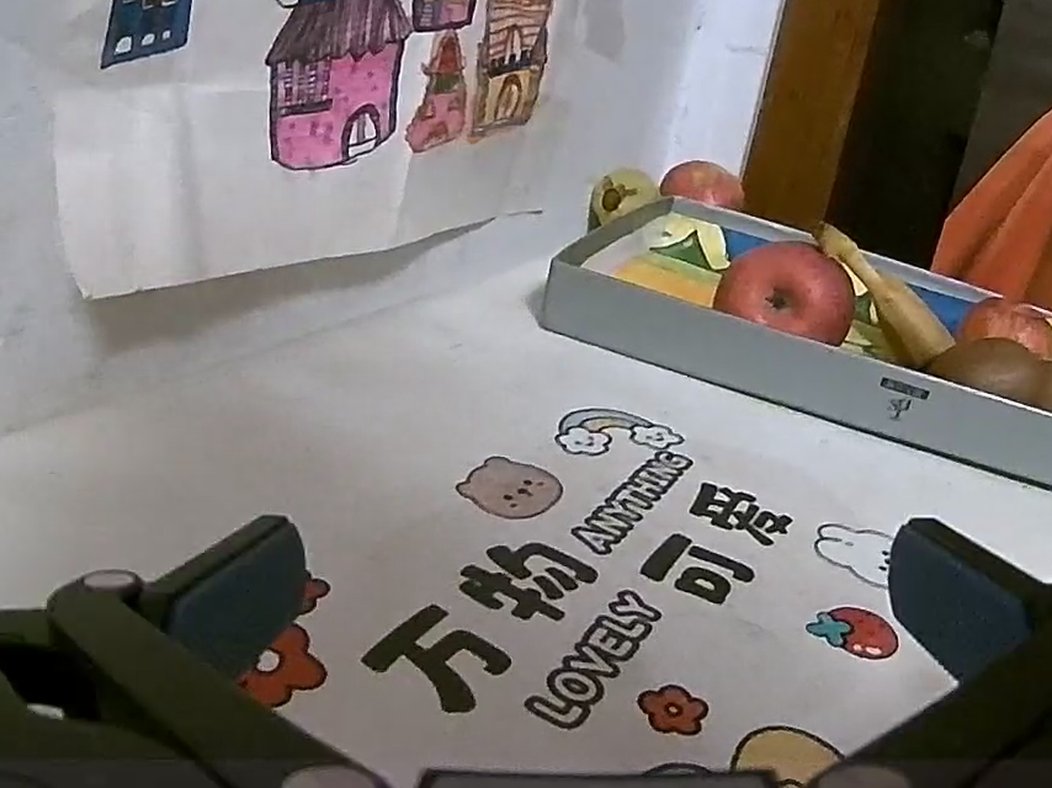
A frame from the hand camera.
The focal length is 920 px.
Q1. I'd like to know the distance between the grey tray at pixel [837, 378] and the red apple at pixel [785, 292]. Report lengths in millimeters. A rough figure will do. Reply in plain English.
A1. I'd say 49 mm.

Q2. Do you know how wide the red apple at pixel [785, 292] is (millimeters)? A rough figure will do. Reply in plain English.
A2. The red apple at pixel [785, 292]: about 63 mm.

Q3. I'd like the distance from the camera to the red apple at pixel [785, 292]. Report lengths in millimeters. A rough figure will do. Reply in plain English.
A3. It's about 435 mm away.

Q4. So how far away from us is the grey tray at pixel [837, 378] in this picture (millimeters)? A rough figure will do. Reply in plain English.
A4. That's 422 mm.

